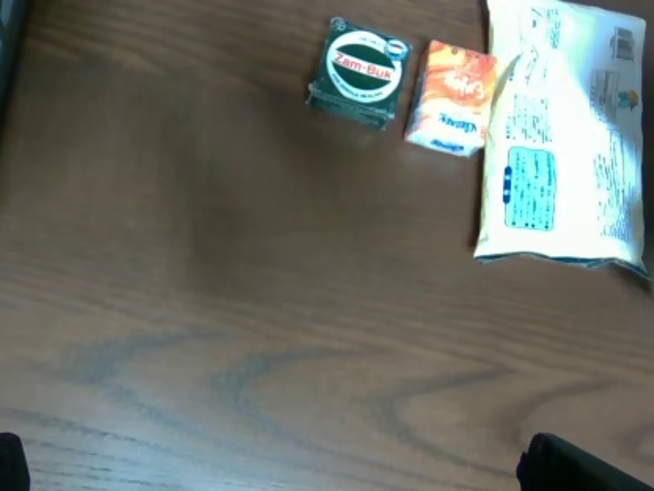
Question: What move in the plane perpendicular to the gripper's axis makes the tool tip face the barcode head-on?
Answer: right 265 millimeters / up 72 millimeters

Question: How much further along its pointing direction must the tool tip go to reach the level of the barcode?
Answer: around 351 millimeters

